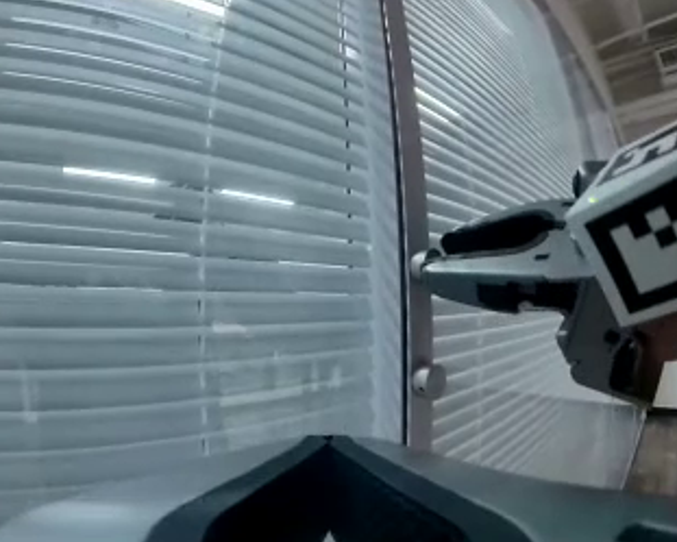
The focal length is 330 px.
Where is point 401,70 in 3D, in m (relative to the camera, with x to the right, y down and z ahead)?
(0.065, -0.205, 0.306)

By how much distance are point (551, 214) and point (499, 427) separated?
0.31 metres

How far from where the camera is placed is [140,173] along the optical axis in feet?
0.56

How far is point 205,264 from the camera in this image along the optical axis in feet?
0.63

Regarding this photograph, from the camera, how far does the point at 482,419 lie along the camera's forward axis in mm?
359

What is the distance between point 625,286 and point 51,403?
0.29m

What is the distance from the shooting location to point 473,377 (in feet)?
1.16

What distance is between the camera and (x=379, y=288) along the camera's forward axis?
0.27 metres

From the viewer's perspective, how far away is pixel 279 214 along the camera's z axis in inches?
8.83

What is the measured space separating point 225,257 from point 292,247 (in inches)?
1.96

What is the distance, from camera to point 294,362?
8.75 inches

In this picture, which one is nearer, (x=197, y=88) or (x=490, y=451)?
(x=197, y=88)

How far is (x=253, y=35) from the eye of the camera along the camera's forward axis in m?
0.22

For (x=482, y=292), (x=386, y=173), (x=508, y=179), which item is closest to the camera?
(x=482, y=292)

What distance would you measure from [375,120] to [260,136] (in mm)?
118

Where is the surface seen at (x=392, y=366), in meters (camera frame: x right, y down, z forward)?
(0.047, 0.082, 0.273)

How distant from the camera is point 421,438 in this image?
0.28 m

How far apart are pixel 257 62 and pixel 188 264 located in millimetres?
160

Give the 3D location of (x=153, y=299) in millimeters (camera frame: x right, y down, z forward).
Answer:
(-105, 16, 171)

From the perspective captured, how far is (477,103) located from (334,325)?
37.3 cm

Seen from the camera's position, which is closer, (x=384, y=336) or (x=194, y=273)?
(x=194, y=273)

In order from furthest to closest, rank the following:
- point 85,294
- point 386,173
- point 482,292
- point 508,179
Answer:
point 508,179, point 386,173, point 482,292, point 85,294

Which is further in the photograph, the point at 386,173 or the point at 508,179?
the point at 508,179
